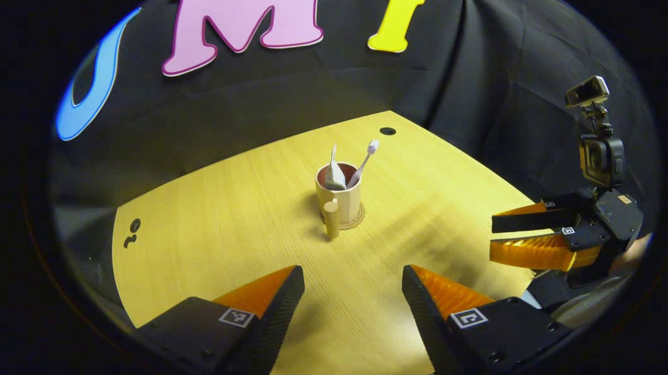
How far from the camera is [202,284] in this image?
0.920 ft

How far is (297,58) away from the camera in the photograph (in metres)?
0.385

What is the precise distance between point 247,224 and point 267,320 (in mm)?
340

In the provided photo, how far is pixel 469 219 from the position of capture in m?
0.377

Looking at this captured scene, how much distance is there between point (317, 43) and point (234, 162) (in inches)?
16.27

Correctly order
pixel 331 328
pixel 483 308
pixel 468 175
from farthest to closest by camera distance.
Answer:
pixel 468 175, pixel 331 328, pixel 483 308

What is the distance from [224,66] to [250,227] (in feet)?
1.269

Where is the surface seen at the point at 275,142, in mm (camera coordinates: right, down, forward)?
(-178, -151, 585)

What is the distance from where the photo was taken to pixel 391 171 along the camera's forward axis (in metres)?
0.491

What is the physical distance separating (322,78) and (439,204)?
0.460m

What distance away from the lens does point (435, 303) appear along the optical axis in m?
0.083

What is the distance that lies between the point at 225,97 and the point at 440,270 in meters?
0.602

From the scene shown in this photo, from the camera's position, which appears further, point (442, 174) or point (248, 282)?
point (442, 174)

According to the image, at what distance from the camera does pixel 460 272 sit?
29.3 centimetres

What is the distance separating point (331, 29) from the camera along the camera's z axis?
344 millimetres

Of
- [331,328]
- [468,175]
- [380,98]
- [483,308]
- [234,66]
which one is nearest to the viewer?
[483,308]

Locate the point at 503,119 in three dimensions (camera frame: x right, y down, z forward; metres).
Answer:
(0.664, -0.305, 0.559)

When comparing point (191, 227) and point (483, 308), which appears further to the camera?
point (191, 227)

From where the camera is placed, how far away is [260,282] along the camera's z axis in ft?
0.386

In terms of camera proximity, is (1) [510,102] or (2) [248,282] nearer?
(2) [248,282]

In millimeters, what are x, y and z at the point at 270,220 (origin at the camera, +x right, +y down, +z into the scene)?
(-128, 75, 392)

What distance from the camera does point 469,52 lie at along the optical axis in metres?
0.487

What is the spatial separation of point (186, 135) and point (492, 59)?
1.055 meters
